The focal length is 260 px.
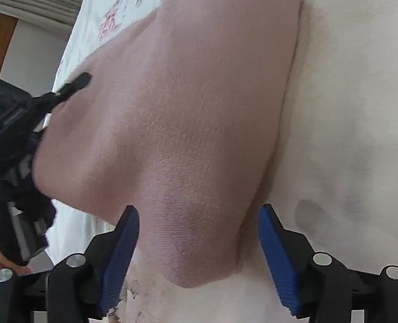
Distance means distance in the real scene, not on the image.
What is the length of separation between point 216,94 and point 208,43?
36 mm

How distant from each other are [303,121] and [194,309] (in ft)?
0.584

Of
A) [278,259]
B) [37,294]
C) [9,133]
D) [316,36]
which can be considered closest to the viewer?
[37,294]

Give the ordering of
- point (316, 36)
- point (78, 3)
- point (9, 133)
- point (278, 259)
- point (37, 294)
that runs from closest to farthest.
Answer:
point (37, 294) < point (278, 259) < point (316, 36) < point (9, 133) < point (78, 3)

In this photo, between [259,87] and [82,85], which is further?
[82,85]

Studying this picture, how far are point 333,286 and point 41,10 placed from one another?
1495mm

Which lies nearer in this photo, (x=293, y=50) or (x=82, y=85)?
(x=293, y=50)

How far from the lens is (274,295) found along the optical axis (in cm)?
15.2

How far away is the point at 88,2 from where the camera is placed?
719mm

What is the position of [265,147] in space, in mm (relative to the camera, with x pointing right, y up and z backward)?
(44, 9, -166)

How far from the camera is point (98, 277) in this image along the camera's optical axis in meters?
0.073

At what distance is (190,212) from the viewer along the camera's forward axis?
160 millimetres

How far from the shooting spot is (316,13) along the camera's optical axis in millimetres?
157

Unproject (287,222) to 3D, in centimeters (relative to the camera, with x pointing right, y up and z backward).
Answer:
(5.7, -4.0, -16.0)

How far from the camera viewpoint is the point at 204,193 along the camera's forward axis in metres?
0.158

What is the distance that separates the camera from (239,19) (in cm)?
15.1

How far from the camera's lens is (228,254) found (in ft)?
0.557

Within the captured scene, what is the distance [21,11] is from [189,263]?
1.433 meters

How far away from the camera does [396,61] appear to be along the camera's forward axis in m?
0.110

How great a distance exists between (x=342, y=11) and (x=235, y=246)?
0.184 meters

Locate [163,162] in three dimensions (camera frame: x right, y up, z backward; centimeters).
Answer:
(-2.4, -0.1, -16.9)

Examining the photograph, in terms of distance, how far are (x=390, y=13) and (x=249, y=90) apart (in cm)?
11.3

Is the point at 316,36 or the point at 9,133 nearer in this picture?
the point at 316,36
